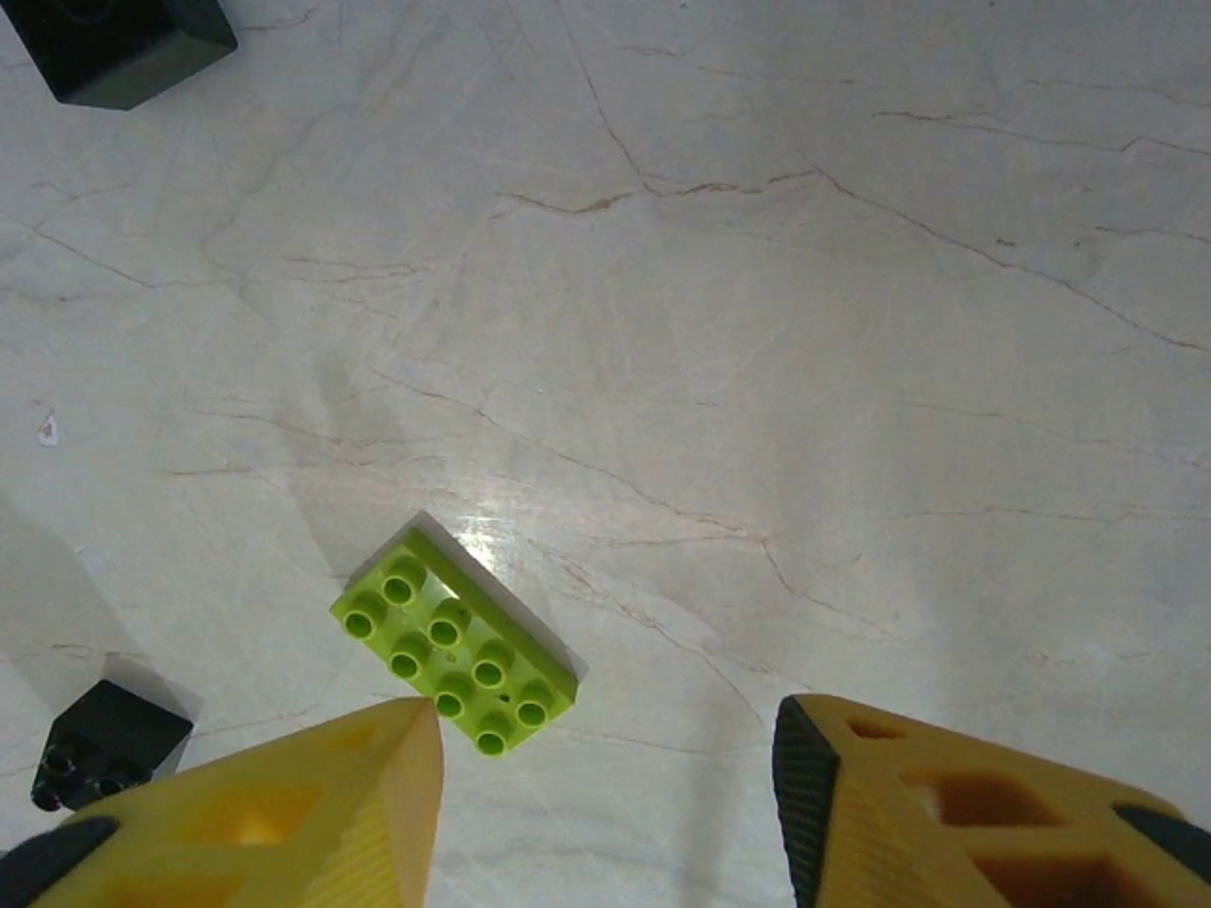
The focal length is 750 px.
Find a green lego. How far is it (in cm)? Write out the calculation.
Position in the image: (422, 615)
Endpoints: (371, 570), (540, 729)
Size in the image = sqrt((540 - 371)**2 + (729 - 570)**2) = 232 px
Physical size ~ 6.1 cm
Distance from the camera = focal length * physical size / size in the image = 750 * 6.1 / 232 = 19.7 cm
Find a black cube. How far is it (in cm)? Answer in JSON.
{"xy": [110, 55], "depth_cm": 14.1}
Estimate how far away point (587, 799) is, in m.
0.222
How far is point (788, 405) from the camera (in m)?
0.173
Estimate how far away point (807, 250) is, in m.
0.161
